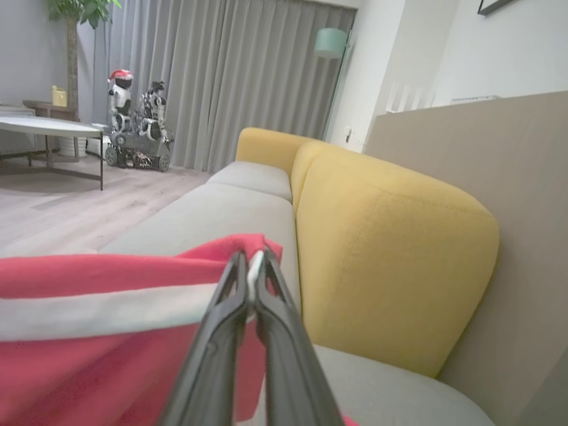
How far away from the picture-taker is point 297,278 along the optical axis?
2.773 feet

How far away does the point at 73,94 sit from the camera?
9.634 ft

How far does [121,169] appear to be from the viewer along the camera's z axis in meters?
2.989

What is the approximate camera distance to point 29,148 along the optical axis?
2332 mm

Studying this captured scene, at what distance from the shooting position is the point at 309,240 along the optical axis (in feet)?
3.065

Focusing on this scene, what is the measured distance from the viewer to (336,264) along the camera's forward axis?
62.0 centimetres

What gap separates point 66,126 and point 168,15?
2.168 meters

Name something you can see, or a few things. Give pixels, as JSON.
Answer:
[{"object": "garment", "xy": [47, 319]}]

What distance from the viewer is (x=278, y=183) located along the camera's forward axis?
2.077 metres

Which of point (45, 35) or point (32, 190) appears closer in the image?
point (32, 190)

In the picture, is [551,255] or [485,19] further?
[485,19]

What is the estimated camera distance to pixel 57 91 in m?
2.576

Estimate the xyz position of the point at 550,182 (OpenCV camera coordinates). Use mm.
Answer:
(468, -53, 558)

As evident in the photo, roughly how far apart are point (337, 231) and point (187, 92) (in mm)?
3573

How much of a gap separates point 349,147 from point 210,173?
2.144m

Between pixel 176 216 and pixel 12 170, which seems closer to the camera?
pixel 176 216

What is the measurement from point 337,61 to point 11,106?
128.66 inches

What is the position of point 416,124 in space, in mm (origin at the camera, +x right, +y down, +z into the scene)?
(503, -337, 1210)
